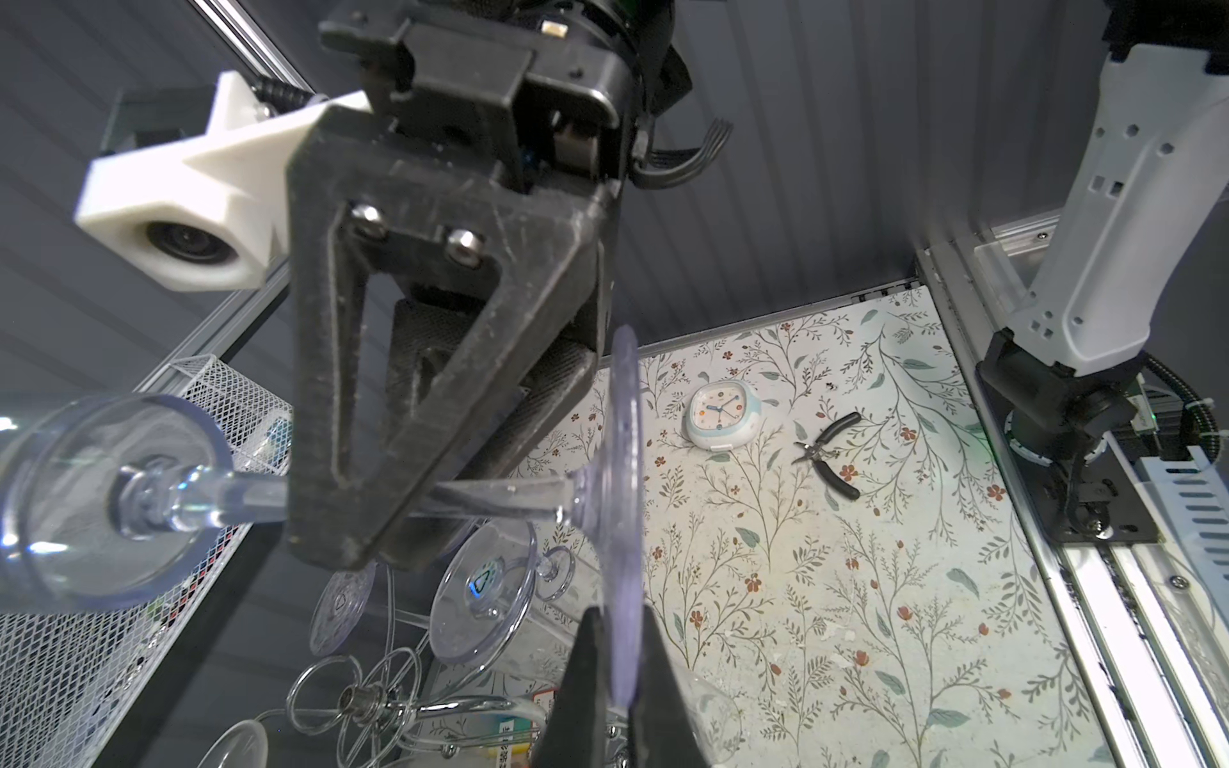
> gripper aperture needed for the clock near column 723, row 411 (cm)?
10.4 cm.
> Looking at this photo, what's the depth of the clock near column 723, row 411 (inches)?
23.7 in.
